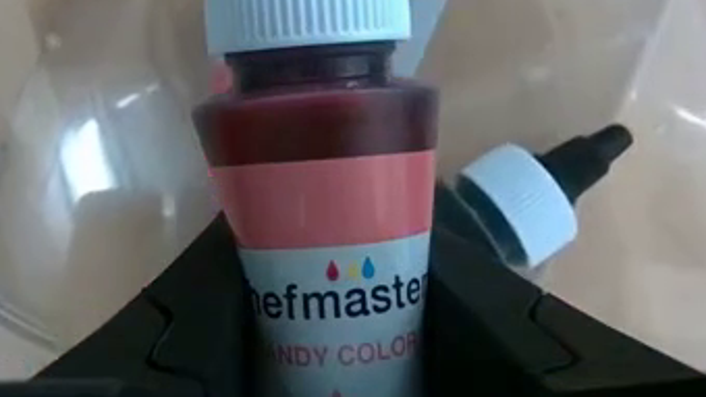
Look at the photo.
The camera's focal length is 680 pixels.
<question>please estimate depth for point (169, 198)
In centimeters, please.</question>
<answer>17.6 centimeters, roughly.</answer>
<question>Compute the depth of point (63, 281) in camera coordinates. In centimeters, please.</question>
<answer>Close to 17.3 centimeters.</answer>
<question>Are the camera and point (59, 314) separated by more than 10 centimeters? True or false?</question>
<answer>true</answer>
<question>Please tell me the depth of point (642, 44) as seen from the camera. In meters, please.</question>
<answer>0.193 meters, roughly.</answer>
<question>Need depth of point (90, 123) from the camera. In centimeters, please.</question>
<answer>Somewhere near 17.2 centimeters.</answer>
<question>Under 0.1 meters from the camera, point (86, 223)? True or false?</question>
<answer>false</answer>
